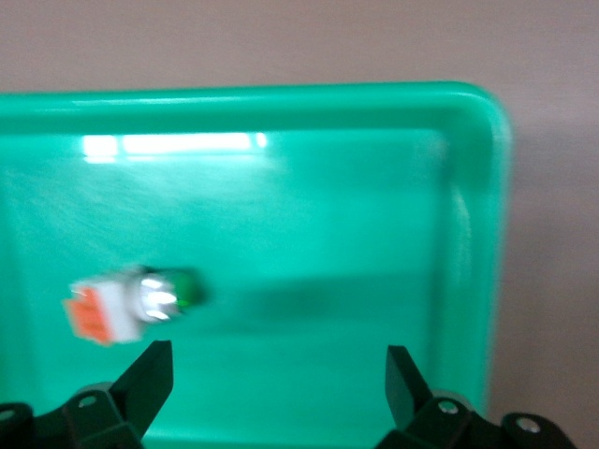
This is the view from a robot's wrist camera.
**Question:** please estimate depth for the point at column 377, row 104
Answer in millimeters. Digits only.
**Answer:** 179

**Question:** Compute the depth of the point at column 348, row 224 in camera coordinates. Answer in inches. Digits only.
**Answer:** 8.5

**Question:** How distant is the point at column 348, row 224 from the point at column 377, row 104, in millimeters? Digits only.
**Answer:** 70

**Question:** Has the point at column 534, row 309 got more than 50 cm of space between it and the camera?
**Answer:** no

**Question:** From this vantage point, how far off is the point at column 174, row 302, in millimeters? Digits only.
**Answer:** 209

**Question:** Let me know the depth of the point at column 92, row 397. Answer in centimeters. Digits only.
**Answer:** 10.7

